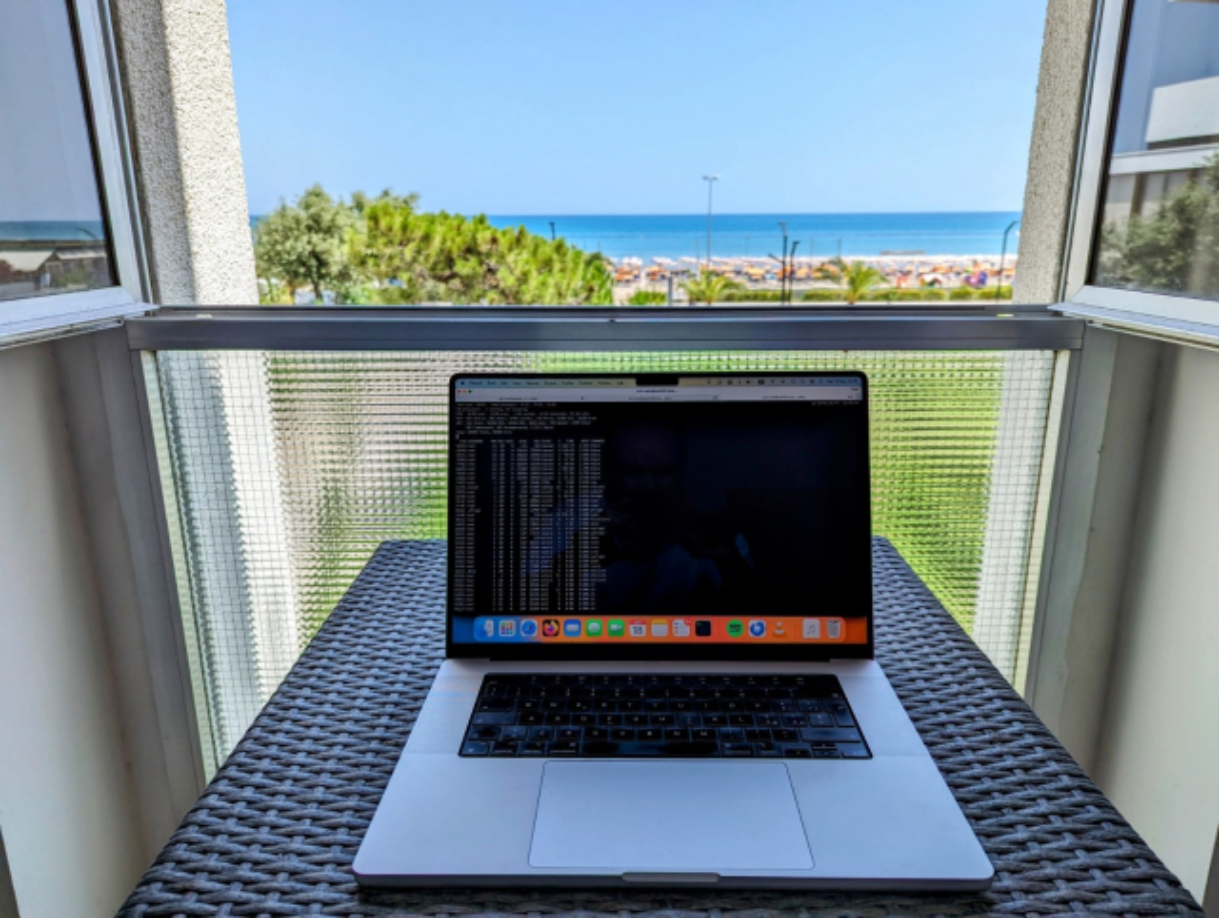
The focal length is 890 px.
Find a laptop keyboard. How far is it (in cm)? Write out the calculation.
Position in the image: (659, 717)
Edge pixels: (473, 717), (854, 717)
Size in pixels = 854 - 473 = 381 px
Physical size ≈ 25.1 cm
Depth = focal length * physical size / size in pixels = 890 * 25.1 / 381 = 58.6 cm
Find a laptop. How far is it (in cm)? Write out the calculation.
Position in the image: (663, 652)
Edge pixels: (578, 378), (738, 886)
Size in pixels = sqrt((738 - 578)^2 + (886 - 378)^2) = 533 px
Physical size ≈ 39.2 cm
Depth = focal length * physical size / size in pixels = 890 * 39.2 / 533 = 65.5 cm
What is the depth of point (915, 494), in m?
0.93
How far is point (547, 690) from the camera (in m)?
0.62
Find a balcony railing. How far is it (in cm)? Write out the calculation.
Position in the image: (383, 458)
Edge pixels: (170, 480), (1054, 427)
Size in pixels = sqrt((1054 - 170)^2 + (480 - 427)^2) = 886 px
Physical size ≈ 91.8 cm
Depth = focal length * physical size / size in pixels = 890 * 91.8 / 886 = 92.2 cm
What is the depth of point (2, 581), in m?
0.78
